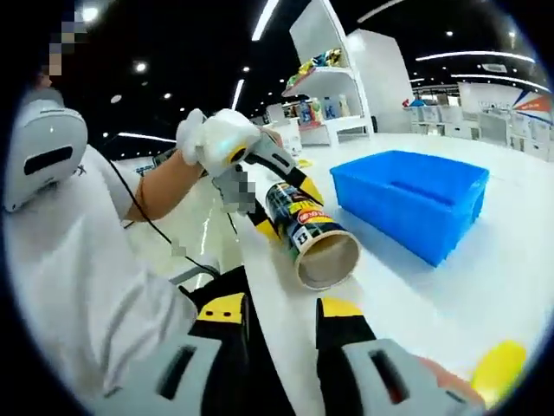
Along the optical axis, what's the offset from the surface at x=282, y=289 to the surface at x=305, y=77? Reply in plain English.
The distance from the camera to the surface at x=305, y=77 exceeds that to the surface at x=282, y=289 by 82.4 cm.
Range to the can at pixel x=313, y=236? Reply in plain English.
The can at pixel x=313, y=236 is at a depth of 16.3 cm.
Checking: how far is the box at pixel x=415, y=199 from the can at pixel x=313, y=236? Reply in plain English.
The vector from the box at pixel x=415, y=199 to the can at pixel x=313, y=236 has a length of 10.7 cm.
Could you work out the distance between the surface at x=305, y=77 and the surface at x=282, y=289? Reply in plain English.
The surface at x=305, y=77 and the surface at x=282, y=289 are 129.7 cm apart.
